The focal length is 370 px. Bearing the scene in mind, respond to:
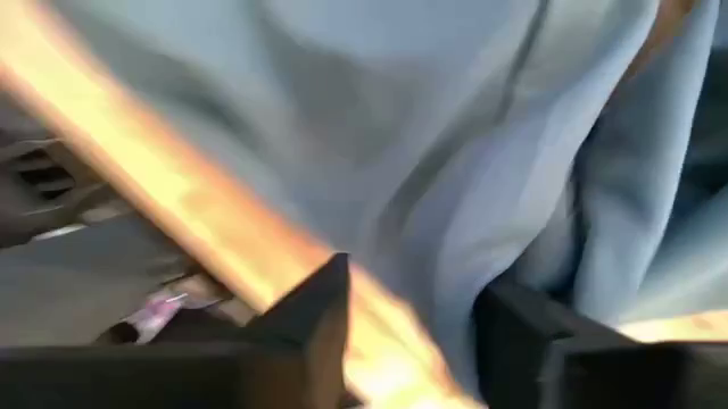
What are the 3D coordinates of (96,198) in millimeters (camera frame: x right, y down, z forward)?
(-199, -5, 265)

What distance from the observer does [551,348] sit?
0.057 m

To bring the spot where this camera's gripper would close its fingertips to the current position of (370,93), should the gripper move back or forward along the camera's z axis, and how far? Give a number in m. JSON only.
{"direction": "forward", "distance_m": 0.072}

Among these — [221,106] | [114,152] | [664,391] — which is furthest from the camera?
[114,152]

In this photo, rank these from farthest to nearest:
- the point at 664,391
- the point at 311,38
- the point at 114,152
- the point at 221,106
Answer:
the point at 114,152 > the point at 221,106 > the point at 311,38 > the point at 664,391

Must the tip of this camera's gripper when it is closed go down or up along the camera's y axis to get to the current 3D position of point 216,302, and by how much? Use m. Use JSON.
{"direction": "down", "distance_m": 0.064}

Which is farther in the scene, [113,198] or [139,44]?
[113,198]

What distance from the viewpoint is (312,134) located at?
209 mm

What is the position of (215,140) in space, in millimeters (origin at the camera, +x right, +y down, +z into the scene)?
(-98, -41, 232)

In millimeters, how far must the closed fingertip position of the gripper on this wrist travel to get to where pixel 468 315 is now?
25

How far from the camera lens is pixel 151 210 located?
0.287 m

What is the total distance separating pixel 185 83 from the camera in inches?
8.42

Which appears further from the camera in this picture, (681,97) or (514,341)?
(681,97)

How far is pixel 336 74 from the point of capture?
182 mm

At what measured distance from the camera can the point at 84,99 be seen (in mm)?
243

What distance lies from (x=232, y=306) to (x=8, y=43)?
0.772ft

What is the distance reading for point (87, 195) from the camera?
0.851 feet

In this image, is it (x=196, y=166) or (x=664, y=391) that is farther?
(x=196, y=166)

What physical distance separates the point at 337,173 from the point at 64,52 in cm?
18.7

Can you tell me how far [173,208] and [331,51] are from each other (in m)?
0.183

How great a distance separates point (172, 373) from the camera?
3.4 centimetres

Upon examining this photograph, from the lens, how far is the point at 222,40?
0.191m

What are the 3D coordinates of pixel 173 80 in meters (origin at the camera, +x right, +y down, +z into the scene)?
(-0.116, -0.074, 0.216)

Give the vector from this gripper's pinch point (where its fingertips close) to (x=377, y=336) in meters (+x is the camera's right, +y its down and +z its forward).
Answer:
(-0.005, 0.086, 0.183)

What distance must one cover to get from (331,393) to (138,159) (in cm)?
25.1

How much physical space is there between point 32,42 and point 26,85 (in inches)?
1.51

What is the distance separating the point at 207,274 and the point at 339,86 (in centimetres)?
21.0
